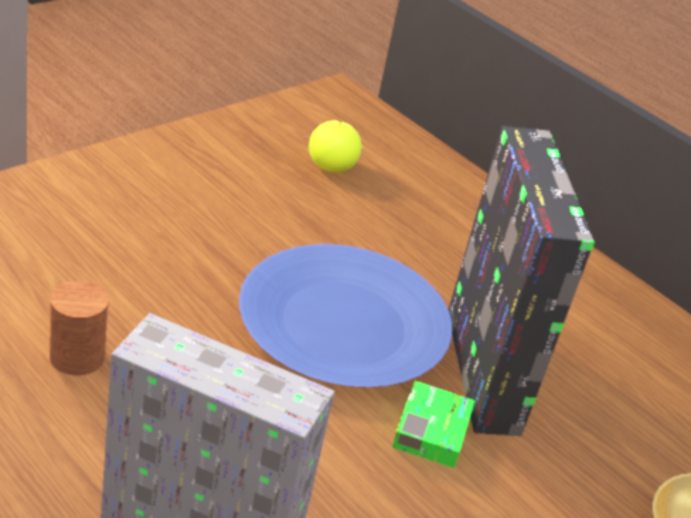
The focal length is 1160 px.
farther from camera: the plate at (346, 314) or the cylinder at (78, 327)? The plate
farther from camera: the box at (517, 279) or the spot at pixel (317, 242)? The spot at pixel (317, 242)
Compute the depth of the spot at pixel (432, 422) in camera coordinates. About 1.22 m
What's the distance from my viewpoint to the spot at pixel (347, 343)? About 1.33 m
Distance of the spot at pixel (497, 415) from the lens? About 1.24 m
